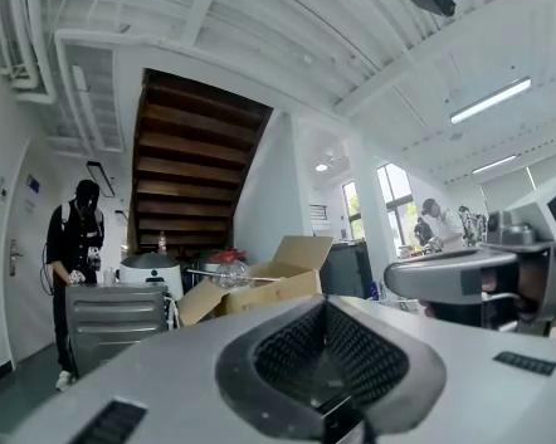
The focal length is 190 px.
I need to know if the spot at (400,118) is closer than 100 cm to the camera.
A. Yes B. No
B.
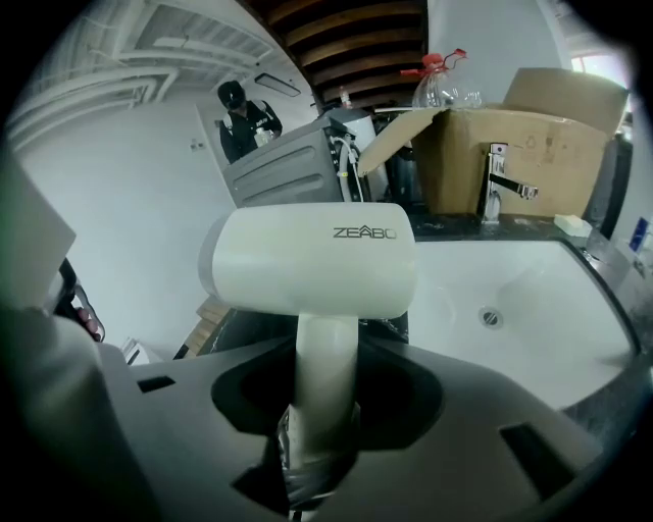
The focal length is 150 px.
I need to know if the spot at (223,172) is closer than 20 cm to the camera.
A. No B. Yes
A.
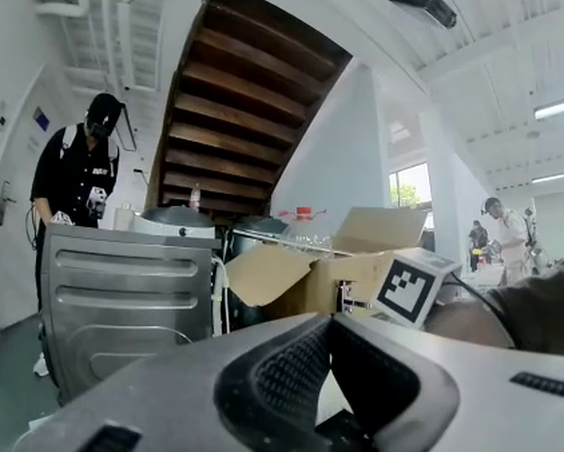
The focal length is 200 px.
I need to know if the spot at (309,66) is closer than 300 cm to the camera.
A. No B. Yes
B.
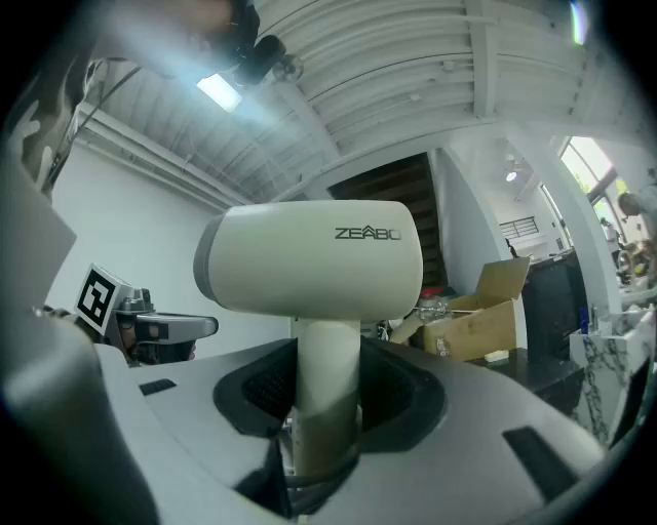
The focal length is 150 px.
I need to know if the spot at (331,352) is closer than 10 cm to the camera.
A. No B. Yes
B.
